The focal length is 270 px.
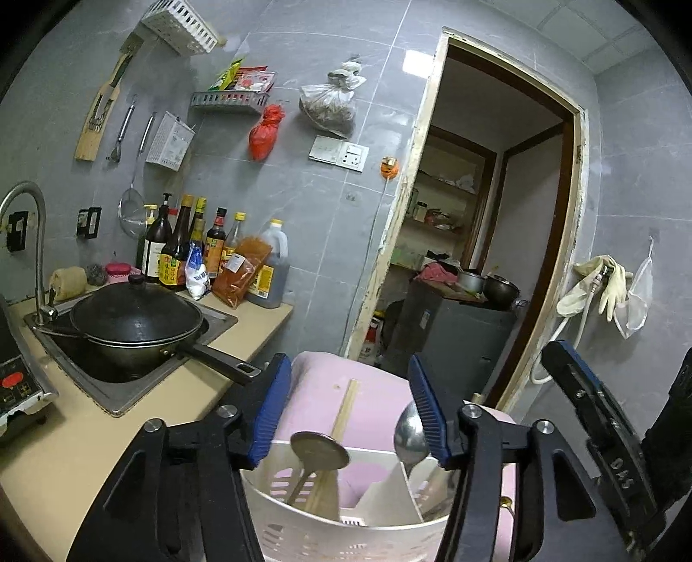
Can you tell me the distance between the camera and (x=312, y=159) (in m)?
0.747

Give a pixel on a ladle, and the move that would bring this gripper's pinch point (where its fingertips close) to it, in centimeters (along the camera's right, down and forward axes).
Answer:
(320,450), offset (-1.8, 7.0, 2.3)

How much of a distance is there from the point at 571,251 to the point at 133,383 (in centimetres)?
133.9

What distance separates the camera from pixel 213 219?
79.3 cm

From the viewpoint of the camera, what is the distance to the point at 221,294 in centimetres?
68.9

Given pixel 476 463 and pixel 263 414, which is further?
pixel 263 414

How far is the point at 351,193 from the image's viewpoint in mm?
774

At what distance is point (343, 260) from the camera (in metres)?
0.819

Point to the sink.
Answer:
[113, 391]

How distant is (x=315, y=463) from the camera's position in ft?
0.520

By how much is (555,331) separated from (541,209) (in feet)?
2.797

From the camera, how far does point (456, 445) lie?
66mm

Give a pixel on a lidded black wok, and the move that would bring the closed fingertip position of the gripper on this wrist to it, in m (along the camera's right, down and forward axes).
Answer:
(136, 322), offset (-0.367, 0.019, 0.222)

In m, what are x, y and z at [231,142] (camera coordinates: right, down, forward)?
(-0.396, -0.508, 0.740)

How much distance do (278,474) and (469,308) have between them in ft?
4.031

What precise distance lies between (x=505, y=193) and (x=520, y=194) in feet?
0.789

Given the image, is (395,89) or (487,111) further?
(487,111)

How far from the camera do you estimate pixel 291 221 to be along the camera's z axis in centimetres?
79.4

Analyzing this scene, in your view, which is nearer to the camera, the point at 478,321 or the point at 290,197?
the point at 290,197

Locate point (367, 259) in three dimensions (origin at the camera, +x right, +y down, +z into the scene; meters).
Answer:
(0.062, -0.100, 0.820)

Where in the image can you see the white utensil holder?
(346,525)
